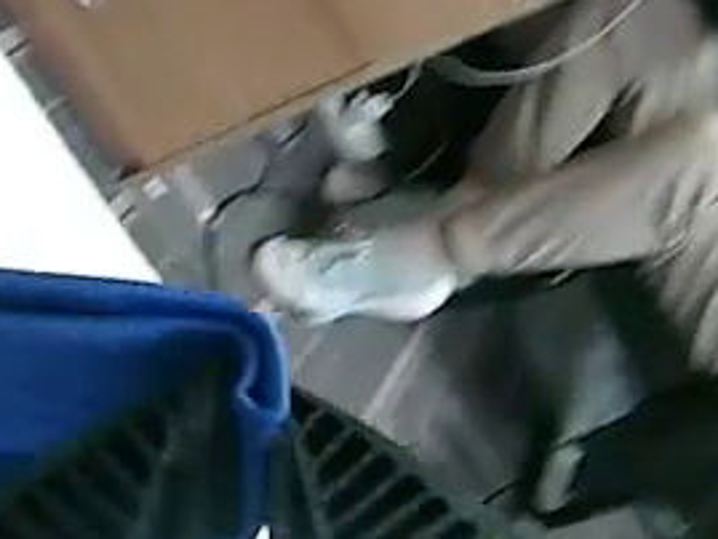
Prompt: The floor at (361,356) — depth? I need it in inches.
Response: 75.9

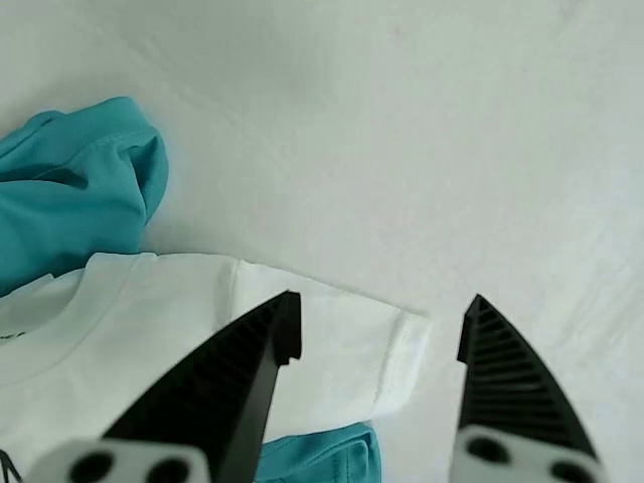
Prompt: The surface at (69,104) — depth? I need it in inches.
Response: 9.6

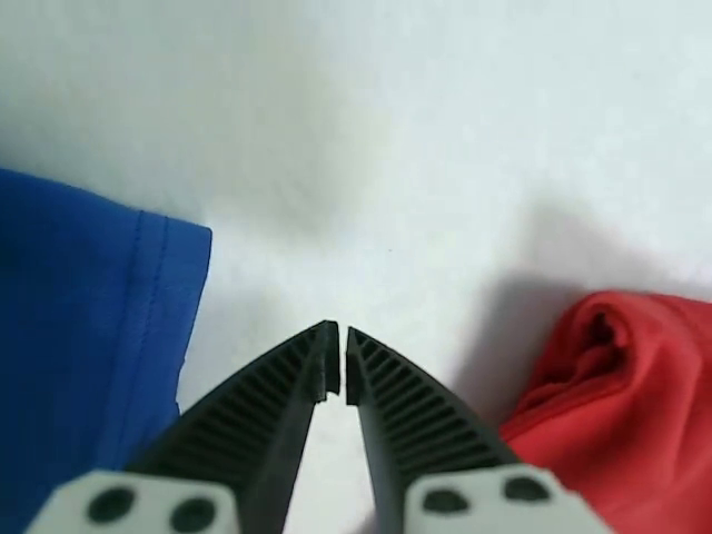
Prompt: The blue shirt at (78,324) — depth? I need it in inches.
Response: 5.4

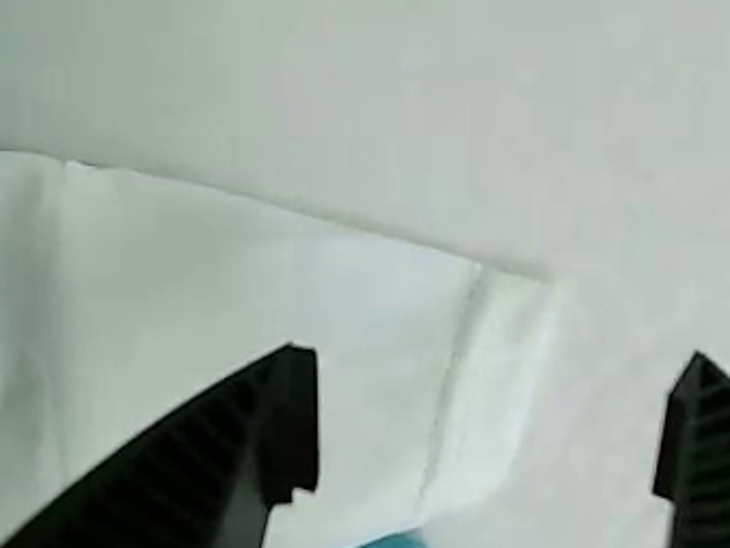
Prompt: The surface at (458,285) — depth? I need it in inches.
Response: 8.2

